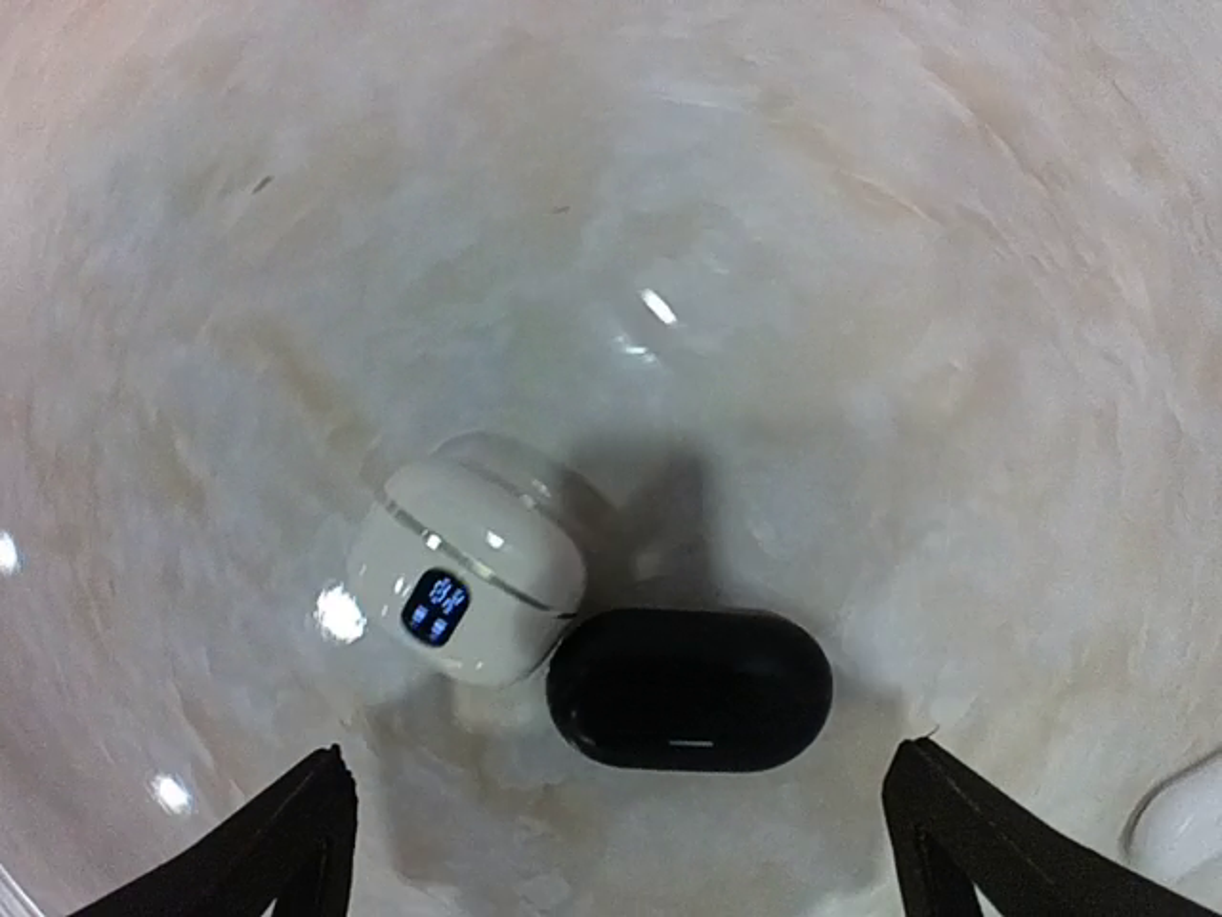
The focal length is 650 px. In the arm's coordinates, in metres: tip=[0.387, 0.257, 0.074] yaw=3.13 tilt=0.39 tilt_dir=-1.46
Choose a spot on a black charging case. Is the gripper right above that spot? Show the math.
Black charging case: at (655, 688)
Spot straight below the gripper: (629, 688)
Gap right in the image ≈ 0.006 m
Gap up in the image ≈ 0.000 m
Image right, in the arm's axes = (cos(yaw), sin(yaw)) = (cos(3.13), sin(3.13)) = (-1.000, 0.012)
Image up, in the arm's axes = (-sin(yaw), cos(yaw)) = (-0.012, -1.000)
Move = gap right × image right + gap up × image up = 0.006 × (-1.000, 0.012) + 0.000 × (-0.012, -1.000) = (-0.006, 0.000) m
Goal = tip + move = (0.387, 0.257) + (-0.006, 0.000) = (0.381, 0.257) m
Length of the move = √((-0.006)² + 0.000²) = 0.006 m
Lined up (within 0.02 m)? 0.006 < 0.02, so yes
